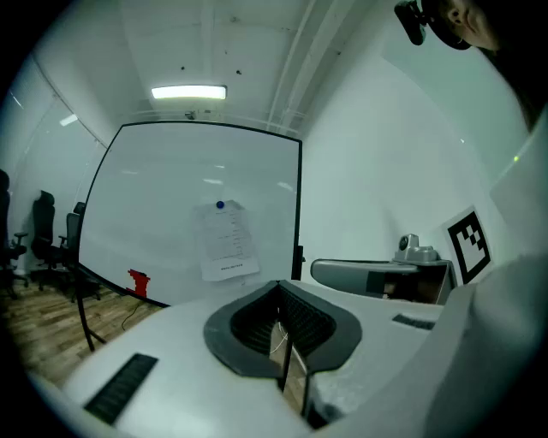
How far does the camera sit from the paper seen at x=229, y=241? Answer: 47.1 cm
In this photo, does point x=310, y=314 lie less than 4 cm from the point the shot was taken from? Answer: no
What's the camera depth reading for point x=345, y=144? Answer: 98.3 cm
Tell me how far into the scene point x=357, y=129 sits, measured from the camera. Answer: 84.9 cm
